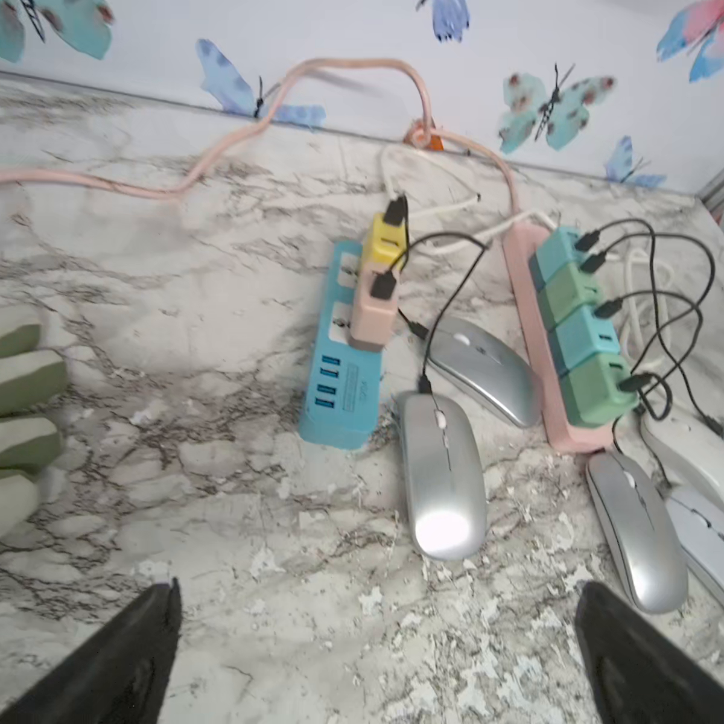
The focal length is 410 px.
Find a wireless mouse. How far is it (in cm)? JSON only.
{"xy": [481, 365], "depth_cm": 33.6}
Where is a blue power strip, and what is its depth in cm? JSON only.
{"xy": [341, 400], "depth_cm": 27.3}
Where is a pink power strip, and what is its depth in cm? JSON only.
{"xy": [570, 438], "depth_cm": 32.3}
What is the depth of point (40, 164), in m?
0.33
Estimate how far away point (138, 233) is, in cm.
32.5
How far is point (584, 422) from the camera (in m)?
0.32
